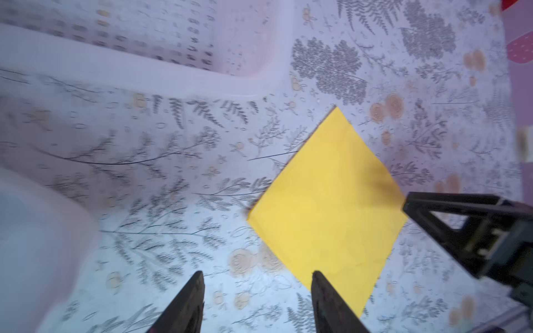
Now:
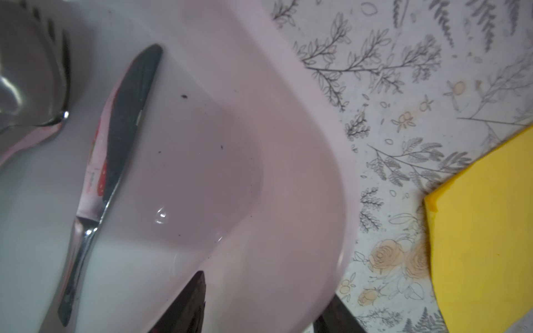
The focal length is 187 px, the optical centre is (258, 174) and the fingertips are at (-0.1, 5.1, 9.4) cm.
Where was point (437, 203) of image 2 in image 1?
[255, 214]
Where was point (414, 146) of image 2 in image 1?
[225, 184]
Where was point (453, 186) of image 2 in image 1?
[264, 199]
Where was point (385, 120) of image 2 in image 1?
[197, 175]
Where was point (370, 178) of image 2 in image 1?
[203, 212]
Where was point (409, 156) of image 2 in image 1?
[225, 190]
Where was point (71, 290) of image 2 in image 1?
out of view
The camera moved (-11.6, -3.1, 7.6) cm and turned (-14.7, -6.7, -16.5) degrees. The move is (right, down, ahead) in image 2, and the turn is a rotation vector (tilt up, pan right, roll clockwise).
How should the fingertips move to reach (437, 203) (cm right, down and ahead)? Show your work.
Same point in image 1: (255, 214)
Lens distortion: small
Corrected for the turn = (255, 214) rotated by (14.7, 6.7, 16.5) degrees = (272, 167)
Disparity in x = 272 - 437 = -165 px
Pixels from centre = 272 - 258 = 14 px
Depth = (focal length * move right - pixels from centre * move ahead) / disparity = (187 * (-11.6) - 14 * 7.6) / (-165) = (-2169.2 - 106.4) / (-165) = -2275.6 / (-165) = 13.8 cm
Right of the camera ≈ 13.3 cm
Down from the camera ≈ 2.0 cm
Offset = (right, down, depth) - fingertips = (13.3, 2.0, 13.8) - (-0.1, 5.1, 9.4) = (13.4, -3.1, 4.4) cm
Between the fingers? no
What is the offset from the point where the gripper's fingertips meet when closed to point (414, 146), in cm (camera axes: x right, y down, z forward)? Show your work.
Same point in image 1: (225, 184)
Lens distortion: small
Corrected for the turn = (225, 184) rotated by (14.7, 6.7, 16.5) degrees = (252, 129)
Disparity in x = 252 - 414 = -162 px
Pixels from centre = 252 - 258 = -6 px
Depth = (focal length * move right - pixels from centre * move ahead) / disparity = (187 * (-11.6) - (-6) * 7.6) / (-162) = (-2169.2 - (-45.6)) / (-162) = -2123.6 / (-162) = 13.1 cm
Right of the camera ≈ 11.0 cm
Down from the camera ≈ -1.8 cm
Offset = (right, down, depth) - fingertips = (11.0, -1.8, 13.1) - (-0.1, 5.1, 9.4) = (11.1, -6.9, 3.7) cm
Between the fingers? no
